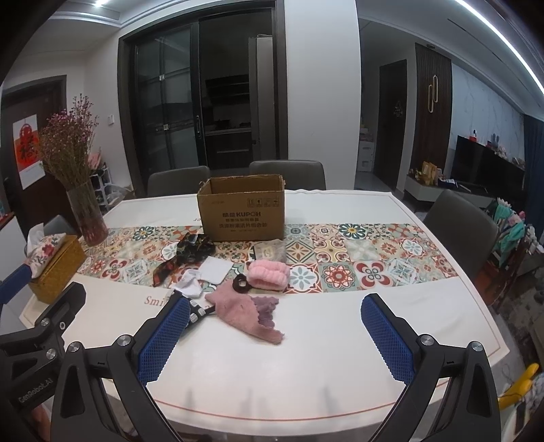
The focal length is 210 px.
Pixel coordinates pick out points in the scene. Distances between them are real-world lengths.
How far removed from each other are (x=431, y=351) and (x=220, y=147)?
3.864 metres

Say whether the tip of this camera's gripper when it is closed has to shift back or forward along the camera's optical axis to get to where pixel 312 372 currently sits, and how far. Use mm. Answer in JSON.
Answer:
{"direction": "forward", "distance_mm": 161}

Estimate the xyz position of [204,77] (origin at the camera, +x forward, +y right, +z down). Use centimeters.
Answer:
(277.5, -124.2, -277.2)

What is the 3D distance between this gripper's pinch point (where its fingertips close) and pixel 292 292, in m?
0.327

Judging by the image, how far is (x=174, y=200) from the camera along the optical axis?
35.22 inches

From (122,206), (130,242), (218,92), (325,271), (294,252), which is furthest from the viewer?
(218,92)

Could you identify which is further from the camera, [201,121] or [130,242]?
[201,121]

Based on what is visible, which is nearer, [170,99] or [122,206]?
[122,206]

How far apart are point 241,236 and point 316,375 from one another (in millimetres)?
417

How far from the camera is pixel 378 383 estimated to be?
0.836ft

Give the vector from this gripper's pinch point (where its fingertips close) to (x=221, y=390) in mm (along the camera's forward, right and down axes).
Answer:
(134, -88, 216)

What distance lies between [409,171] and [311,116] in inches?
70.76

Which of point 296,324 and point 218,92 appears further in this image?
point 218,92

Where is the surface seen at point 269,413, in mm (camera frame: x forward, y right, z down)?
(231, -9, 271)

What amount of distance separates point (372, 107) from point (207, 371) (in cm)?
421.6

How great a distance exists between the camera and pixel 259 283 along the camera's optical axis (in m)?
0.440

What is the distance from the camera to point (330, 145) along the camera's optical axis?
1567mm

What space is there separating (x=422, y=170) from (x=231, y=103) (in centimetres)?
331.4

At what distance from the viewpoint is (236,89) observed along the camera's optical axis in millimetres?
2981

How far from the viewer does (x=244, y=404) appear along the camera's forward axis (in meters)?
0.244

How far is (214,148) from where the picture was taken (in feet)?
11.258

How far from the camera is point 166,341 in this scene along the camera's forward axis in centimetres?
7.8

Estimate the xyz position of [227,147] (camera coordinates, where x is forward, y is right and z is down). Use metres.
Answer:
(3.424, -0.849, -1.531)

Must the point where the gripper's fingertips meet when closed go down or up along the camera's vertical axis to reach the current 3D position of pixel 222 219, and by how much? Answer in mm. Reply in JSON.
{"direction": "up", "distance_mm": 77}

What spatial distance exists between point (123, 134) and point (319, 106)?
5.934ft

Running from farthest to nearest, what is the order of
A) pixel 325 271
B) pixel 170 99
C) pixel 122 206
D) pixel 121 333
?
pixel 170 99, pixel 122 206, pixel 325 271, pixel 121 333

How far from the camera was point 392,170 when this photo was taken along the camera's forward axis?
284.6 cm
